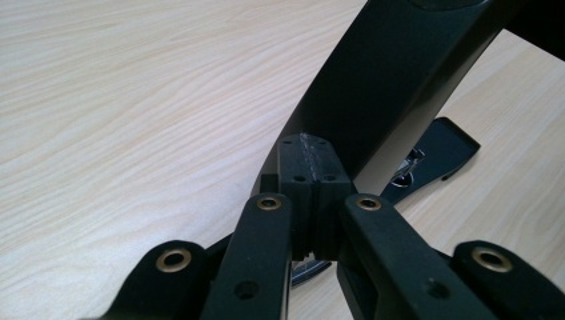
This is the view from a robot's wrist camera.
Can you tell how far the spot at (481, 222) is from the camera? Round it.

23 centimeters

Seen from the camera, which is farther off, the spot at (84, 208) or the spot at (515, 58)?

the spot at (515, 58)

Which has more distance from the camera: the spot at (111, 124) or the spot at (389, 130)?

the spot at (111, 124)

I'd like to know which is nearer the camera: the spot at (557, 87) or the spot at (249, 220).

the spot at (249, 220)

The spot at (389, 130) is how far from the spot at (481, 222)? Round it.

20 centimeters

